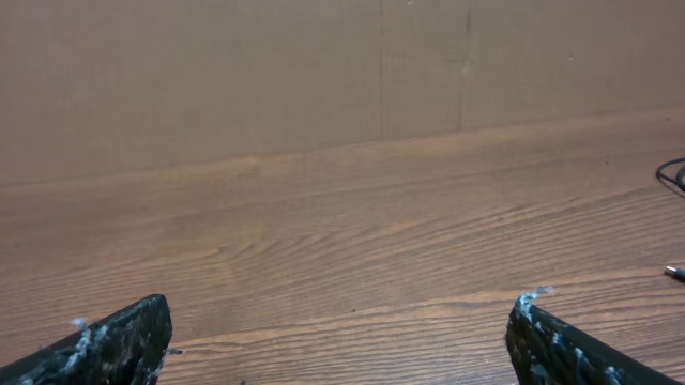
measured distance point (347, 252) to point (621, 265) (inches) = 10.4
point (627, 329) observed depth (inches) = 10.6
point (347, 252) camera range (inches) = 14.6
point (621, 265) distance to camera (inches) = 12.8
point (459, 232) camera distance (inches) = 15.2
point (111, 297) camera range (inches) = 13.3
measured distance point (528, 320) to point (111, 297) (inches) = 14.9
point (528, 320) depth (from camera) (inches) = 3.4
